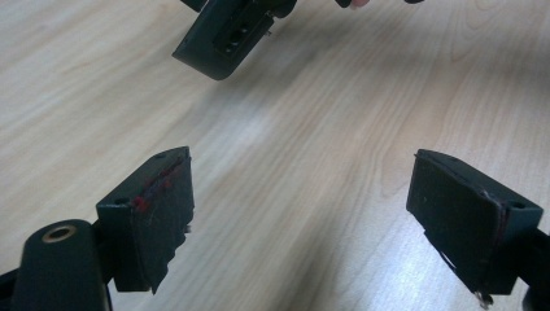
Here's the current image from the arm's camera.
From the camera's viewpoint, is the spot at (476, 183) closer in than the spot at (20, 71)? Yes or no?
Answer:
Yes.
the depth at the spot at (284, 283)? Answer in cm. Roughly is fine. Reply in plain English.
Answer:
The distance between the lens and the spot at (284, 283) is 13 centimeters.
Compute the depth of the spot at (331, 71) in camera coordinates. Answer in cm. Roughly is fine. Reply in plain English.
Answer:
The range from the camera to the spot at (331, 71) is 20 centimeters.
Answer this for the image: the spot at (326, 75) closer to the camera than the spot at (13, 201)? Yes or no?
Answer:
No.
